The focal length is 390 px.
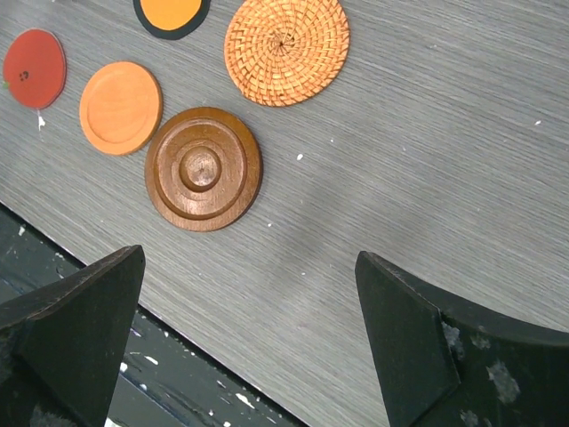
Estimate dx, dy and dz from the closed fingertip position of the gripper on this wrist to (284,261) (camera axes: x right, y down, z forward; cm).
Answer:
(1.4, 2.3, 17.6)

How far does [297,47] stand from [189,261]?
8.13 inches

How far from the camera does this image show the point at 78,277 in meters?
0.104

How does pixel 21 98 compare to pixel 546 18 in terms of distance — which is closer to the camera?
pixel 546 18

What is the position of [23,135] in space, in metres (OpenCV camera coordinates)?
(-0.278, -0.083, 0.386)

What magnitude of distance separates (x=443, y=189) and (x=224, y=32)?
0.754ft

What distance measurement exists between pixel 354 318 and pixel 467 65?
21.3 cm

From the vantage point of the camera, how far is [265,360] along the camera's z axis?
0.326 metres

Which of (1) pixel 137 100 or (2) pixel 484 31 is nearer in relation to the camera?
(2) pixel 484 31

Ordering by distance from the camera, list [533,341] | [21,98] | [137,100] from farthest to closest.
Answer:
1. [21,98]
2. [137,100]
3. [533,341]

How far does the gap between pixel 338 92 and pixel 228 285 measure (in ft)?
0.614

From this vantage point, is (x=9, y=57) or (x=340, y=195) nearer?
(x=340, y=195)

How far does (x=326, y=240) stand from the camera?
0.317 m

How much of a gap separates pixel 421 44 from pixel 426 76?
2.6 centimetres

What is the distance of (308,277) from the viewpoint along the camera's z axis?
32.0cm

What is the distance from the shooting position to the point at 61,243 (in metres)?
0.373

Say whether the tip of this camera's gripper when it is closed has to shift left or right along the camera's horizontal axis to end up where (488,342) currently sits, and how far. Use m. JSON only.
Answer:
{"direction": "right", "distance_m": 0.050}

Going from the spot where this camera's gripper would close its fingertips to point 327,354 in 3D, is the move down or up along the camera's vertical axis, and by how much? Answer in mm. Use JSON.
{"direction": "down", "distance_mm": 97}

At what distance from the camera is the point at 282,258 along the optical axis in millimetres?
325

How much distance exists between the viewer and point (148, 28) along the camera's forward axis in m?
0.356

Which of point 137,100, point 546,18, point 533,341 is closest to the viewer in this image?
point 533,341

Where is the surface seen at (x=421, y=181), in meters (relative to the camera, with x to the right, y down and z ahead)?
(0.105, -0.024, 0.304)

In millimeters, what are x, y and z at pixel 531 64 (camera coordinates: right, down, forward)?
(178, -108, 291)

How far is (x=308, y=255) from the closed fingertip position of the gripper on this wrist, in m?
0.176

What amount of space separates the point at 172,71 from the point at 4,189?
0.749ft

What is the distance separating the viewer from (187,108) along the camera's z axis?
34.7 centimetres

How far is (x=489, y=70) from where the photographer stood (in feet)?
0.972
